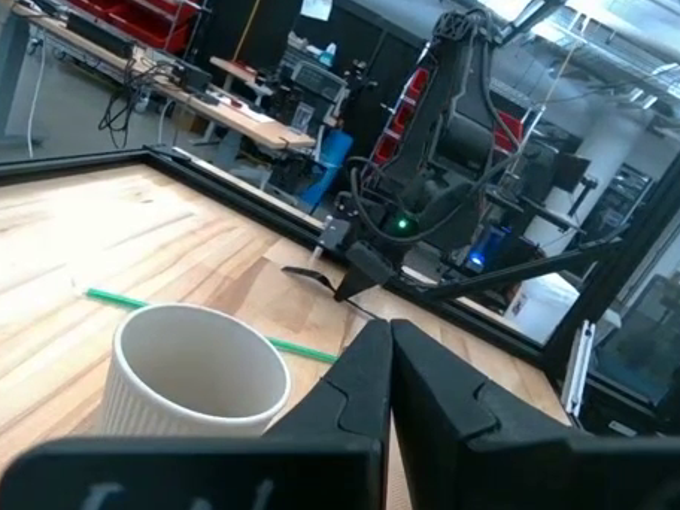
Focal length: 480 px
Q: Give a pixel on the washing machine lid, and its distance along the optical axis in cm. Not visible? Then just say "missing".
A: missing
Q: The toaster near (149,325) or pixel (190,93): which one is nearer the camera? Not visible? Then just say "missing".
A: missing
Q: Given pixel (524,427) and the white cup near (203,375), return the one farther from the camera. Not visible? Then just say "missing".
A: The white cup near (203,375) is the more distant one.
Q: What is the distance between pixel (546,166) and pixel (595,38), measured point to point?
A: 133cm
